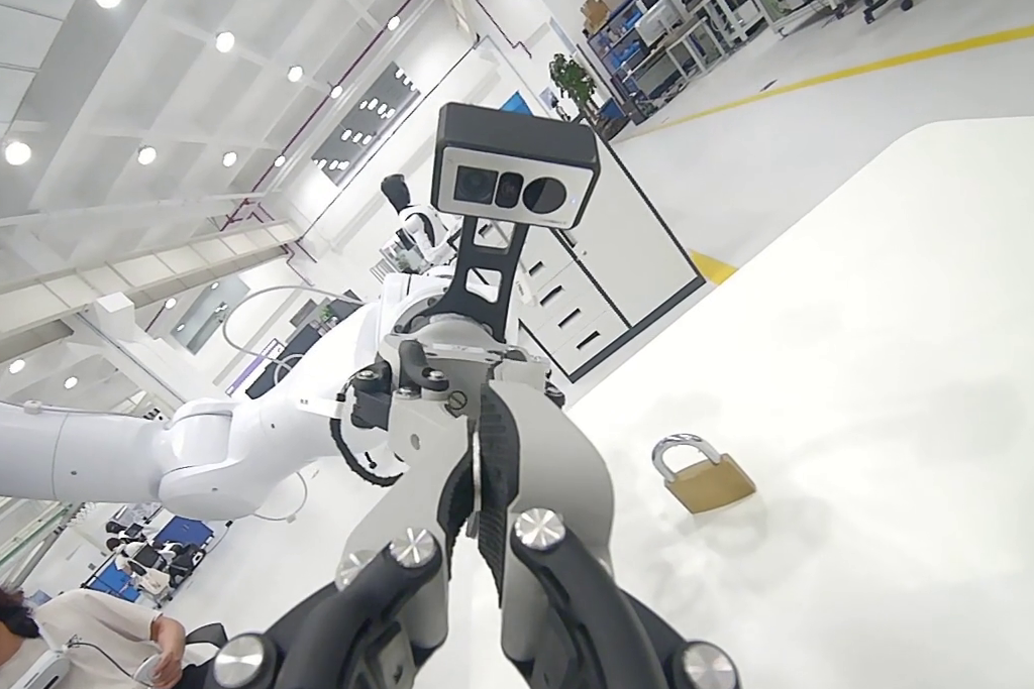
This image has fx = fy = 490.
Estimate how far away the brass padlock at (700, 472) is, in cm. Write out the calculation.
Real size ≈ 4.0 cm
Edges: (675, 496), (721, 454)
Size in pixels = √((721 − 675)² + (496 − 454)²) = 62 px
Depth = focal length × real size / size in pixels = 490 × 4.0 / 62 = 31.6 cm
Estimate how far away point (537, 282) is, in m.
1.956
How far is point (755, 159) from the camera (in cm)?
267.4
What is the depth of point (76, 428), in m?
0.422
